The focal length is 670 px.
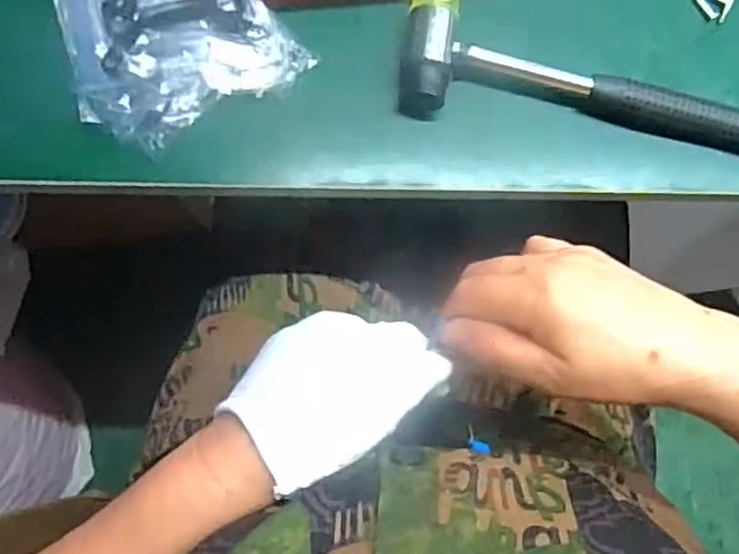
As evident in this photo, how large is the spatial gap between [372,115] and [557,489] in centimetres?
23.7

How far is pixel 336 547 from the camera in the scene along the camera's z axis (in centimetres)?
29.3

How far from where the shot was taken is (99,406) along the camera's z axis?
1.100 metres

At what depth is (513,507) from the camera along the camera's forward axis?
31.4 cm

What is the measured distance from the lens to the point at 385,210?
0.549 m

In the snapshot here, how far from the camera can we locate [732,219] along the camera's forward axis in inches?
46.43

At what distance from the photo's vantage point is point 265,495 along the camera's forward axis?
33.6 cm

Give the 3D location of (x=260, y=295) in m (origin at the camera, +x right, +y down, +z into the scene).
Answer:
(-0.080, 0.014, 0.518)

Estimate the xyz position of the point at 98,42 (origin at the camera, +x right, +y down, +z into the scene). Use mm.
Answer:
(-144, -126, 386)

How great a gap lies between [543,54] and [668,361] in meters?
0.213

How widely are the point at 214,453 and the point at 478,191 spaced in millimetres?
208

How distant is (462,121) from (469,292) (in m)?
0.121

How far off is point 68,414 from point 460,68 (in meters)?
0.894

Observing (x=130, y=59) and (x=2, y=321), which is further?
(x=2, y=321)

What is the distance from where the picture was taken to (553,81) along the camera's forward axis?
0.395 meters

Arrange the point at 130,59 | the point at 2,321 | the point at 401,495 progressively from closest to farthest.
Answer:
the point at 401,495 → the point at 130,59 → the point at 2,321

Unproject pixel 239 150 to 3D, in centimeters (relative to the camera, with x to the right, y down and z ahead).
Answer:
(-7.2, -7.2, 39.6)

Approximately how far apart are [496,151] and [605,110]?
0.069m

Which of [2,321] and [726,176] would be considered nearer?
[726,176]

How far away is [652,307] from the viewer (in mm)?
323

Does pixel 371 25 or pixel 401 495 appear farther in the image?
pixel 371 25

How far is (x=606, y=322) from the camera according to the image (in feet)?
1.033

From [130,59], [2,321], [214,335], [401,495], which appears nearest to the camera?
[401,495]
